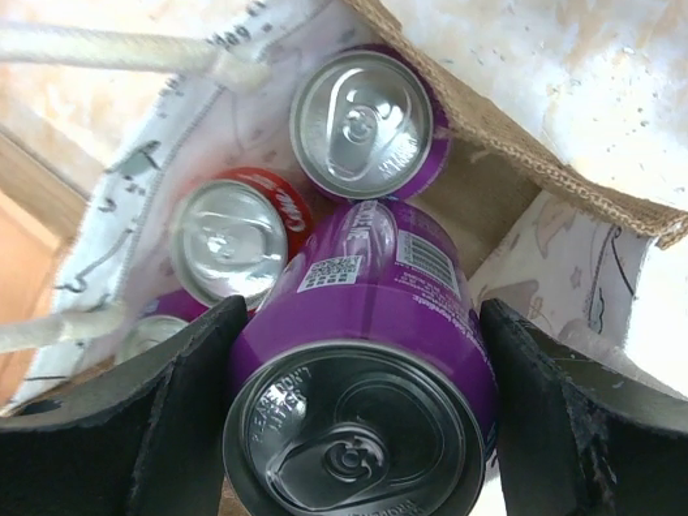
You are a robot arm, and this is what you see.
(1) Report the depth value at the point at (661,494).
Solution: approx. 6.0 centimeters
(2) Report the depth value at the point at (286,304).
Solution: approx. 11.3 centimeters
(3) Report the depth value at the point at (270,443).
Solution: approx. 10.4 centimeters
(4) Report the depth value at the point at (232,258).
Solution: approx. 20.7 centimeters
(5) Report the depth value at the point at (203,60).
Solution: approx. 14.8 centimeters
(6) Report the depth value at the point at (484,21).
Solution: approx. 27.2 centimeters
